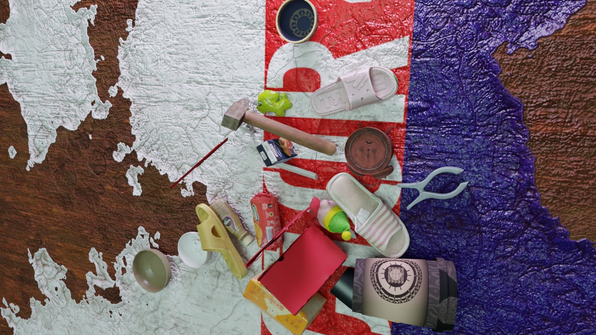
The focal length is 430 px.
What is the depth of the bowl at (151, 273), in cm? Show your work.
Opposite edges: (151, 248), (151, 292)
Real size parallel to the image plane ≈ 15.0 cm
Size in the image = 292 − 248 = 44 px
Distance from the camera = focal length × real size ÷ size in the image = 430 × 15.0 ÷ 44 = 146.6 cm
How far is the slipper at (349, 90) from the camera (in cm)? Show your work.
Opposite edges: (310, 102), (396, 77)
Real size parallel to the image plane ≈ 22.5 cm
Size in the image = √((396 − 310)² + (102 − 77)²) = 90 px
Distance from the camera = focal length × real size ÷ size in the image = 430 × 22.5 ÷ 90 = 107.5 cm
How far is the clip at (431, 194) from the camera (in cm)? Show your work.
Opposite edges: (407, 205), (468, 182)
Real size parallel to the image plane ≈ 15.9 cm
Size in the image = √((468 − 407)² + (205 − 182)²) = 65 px
Distance from the camera = focal length × real size ÷ size in the image = 430 × 15.9 ÷ 65 = 105.2 cm
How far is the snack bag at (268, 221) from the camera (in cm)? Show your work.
Opposite edges: (262, 192), (272, 250)
Real size parallel to the image plane ≈ 17.0 cm
Size in the image = √((272 − 262)² + (250 − 192)²) = 59 px
Distance from the camera = focal length × real size ÷ size in the image = 430 × 17.0 ÷ 59 = 123.9 cm
